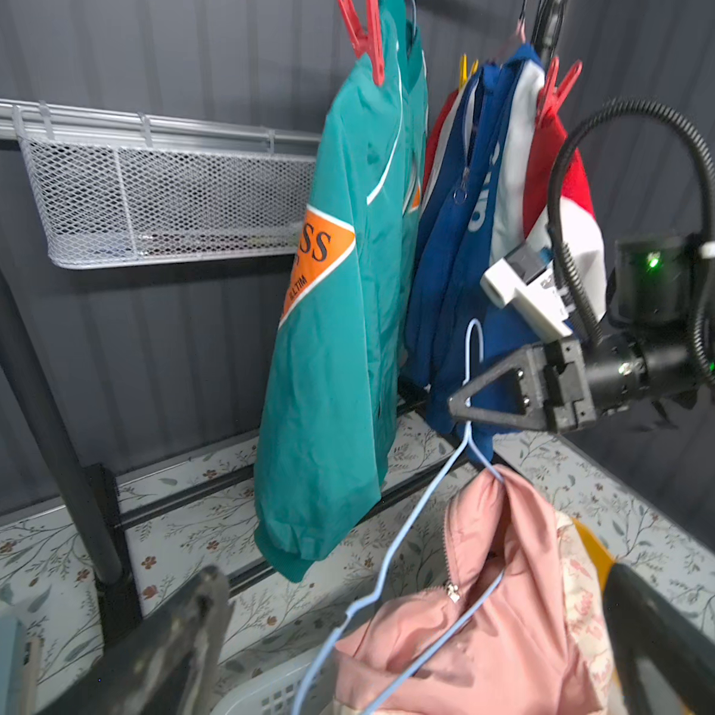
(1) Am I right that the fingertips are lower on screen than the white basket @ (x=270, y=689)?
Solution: no
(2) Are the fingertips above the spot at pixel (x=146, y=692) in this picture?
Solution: yes
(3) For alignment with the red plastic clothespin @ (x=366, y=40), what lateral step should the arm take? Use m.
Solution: left 0.031 meters
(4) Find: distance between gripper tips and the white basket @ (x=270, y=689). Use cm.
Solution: about 34.7 centimeters
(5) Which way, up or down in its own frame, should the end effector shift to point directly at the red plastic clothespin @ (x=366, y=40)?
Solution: up
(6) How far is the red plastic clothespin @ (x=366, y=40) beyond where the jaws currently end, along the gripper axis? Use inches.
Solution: about 11.0 inches
